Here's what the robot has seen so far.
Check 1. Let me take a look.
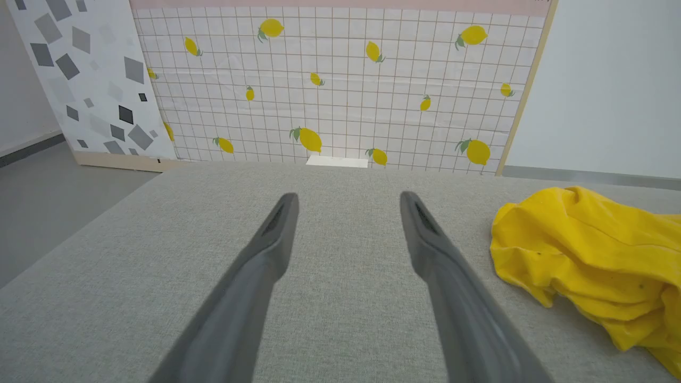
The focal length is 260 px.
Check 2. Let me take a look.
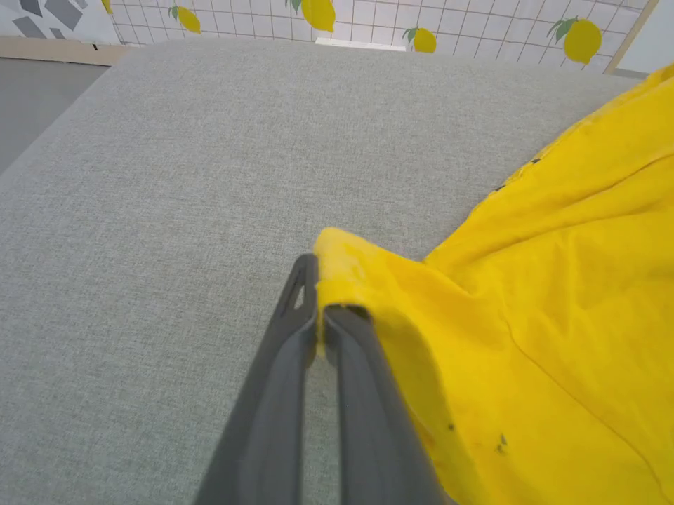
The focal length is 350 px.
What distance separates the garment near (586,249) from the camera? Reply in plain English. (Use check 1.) Approximately 19.6 centimetres.
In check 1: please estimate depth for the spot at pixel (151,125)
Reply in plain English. The depth is 98.1 centimetres.
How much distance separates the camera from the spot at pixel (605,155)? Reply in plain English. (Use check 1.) 97.7 centimetres, roughly.
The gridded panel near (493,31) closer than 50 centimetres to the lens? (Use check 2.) no
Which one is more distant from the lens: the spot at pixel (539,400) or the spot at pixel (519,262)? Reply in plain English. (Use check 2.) The spot at pixel (519,262), I'd say.
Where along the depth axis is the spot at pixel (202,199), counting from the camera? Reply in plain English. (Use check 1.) About 34.1 centimetres.
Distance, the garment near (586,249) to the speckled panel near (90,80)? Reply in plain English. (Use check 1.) roughly 138.6 centimetres
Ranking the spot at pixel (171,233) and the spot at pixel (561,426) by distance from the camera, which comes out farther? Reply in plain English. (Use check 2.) The spot at pixel (171,233) is farther.
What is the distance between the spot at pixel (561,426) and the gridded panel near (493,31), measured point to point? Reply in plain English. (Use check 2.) I get 85.2 centimetres.
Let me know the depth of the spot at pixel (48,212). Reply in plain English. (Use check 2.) Roughly 21.9 centimetres from the viewpoint.
